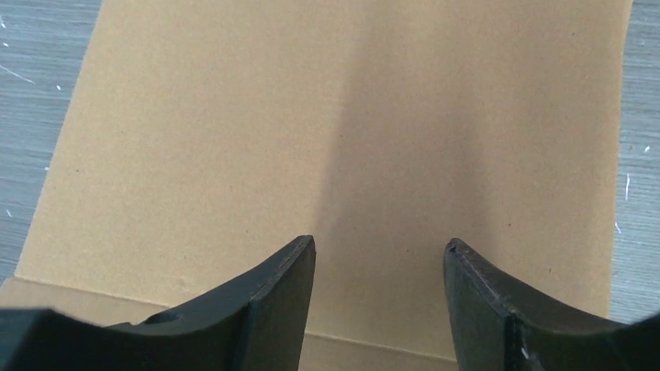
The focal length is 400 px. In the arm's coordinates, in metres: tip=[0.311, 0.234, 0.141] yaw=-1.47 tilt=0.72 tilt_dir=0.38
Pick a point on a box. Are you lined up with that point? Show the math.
Box: pixel (374, 110)
Where the gripper would land if it went straight down: (388, 232)
Error right in the picture ≈ -0.011 m
Error up in the picture ≈ 0.050 m
Picture right, in the arm's axes = (cos(yaw), sin(yaw)) = (cos(-1.47), sin(-1.47)) = (0.101, -0.995)
Picture up, in the arm's axes = (-sin(yaw), cos(yaw)) = (0.995, 0.101)
Move = error right * picture right + error up * picture up = -0.011 * (0.101, -0.995) + 0.050 * (0.995, 0.101) = (0.049, 0.016) m
Target = tip + move = (0.311, 0.234) + (0.049, 0.016) = (0.360, 0.250) m
Length of the move = sqrt(0.049^2 + 0.016^2) = 0.052 m
Lined up (within 0.02 m)? 0.052 >= 0.02, so no
